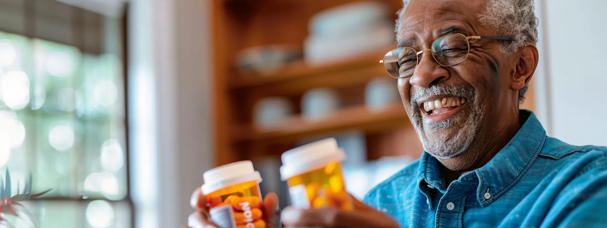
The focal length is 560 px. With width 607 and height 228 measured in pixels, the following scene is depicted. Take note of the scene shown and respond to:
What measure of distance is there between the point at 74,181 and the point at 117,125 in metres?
0.33

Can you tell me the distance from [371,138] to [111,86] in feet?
3.89

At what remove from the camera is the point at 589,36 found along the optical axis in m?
1.22

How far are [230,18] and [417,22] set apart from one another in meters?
1.88

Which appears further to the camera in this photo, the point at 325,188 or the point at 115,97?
the point at 115,97

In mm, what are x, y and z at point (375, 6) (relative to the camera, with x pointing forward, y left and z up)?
(2320, -299, 445)

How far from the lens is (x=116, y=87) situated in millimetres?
2469

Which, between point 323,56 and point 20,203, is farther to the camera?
point 323,56

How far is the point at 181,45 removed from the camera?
2.61 meters

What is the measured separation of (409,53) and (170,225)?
1.66 meters

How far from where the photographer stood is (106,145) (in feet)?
7.85

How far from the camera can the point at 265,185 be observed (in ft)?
8.59

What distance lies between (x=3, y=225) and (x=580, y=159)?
156cm

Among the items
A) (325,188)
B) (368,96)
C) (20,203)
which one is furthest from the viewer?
(368,96)

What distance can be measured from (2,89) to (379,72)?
1489mm

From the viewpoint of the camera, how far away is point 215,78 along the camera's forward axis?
2.73 metres

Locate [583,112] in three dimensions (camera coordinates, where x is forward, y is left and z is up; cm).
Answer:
(125, -62, 0)

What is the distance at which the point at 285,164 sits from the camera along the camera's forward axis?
0.78 metres

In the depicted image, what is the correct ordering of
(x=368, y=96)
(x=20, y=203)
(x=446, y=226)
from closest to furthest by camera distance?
1. (x=446, y=226)
2. (x=20, y=203)
3. (x=368, y=96)

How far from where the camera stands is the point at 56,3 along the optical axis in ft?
7.48

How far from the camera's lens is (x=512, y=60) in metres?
1.06

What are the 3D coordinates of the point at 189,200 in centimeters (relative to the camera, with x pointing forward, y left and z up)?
(257, 52, -40)

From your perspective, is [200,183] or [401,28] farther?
[200,183]
